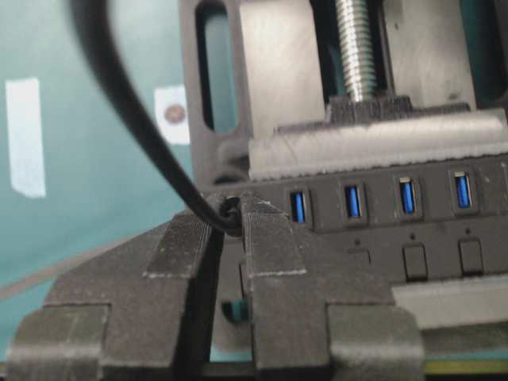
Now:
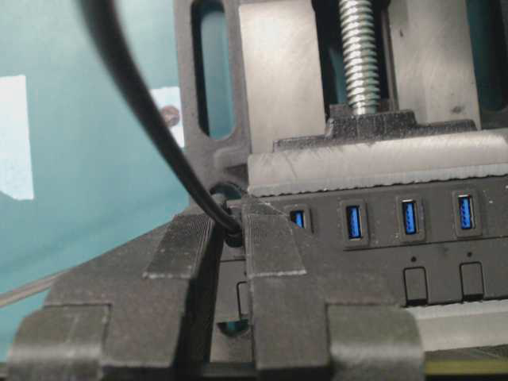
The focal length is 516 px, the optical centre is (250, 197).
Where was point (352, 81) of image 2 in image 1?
[349, 70]
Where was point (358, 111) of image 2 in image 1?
[355, 98]
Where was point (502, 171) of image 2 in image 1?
[498, 150]
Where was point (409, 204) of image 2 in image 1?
[407, 184]
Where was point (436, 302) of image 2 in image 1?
[435, 277]
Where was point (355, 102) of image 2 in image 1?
[352, 90]
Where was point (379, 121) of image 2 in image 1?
[376, 106]
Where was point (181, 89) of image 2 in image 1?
[186, 88]
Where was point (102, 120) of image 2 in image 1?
[112, 119]
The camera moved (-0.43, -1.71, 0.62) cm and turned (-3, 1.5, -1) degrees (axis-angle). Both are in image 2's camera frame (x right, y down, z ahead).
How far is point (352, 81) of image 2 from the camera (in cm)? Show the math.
Same point in image 1: (349, 70)
Lens distortion: small
Corrected for the turn = (349, 70) rotated by (3, -1.5, 1) degrees = (339, 43)
Shift in y = 43 - 81 = -38 px
Pixels from centre = 43 - 197 = -154 px
Depth = (focal length × move down - pixels from centre × move ahead) / shift = (516 × (-1.71) - (-154) × 0.62) / (-38) = (-882.36 - (-95.48)) / (-38) = -786.88 / (-38) = 20.7 cm
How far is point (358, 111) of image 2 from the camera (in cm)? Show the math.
Same point in image 1: (355, 98)
Lens distortion: small
Corrected for the turn = (355, 98) rotated by (3, -1.5, 1) degrees = (344, 72)
Shift in y = 72 - 111 = -39 px
Pixels from centre = 72 - 197 = -125 px
Depth = (focal length × move down - pixels from centre × move ahead) / shift = (516 × (-1.71) - (-125) × 0.62) / (-39) = (-882.36 - (-77.5)) / (-39) = -804.86 / (-39) = 20.6 cm
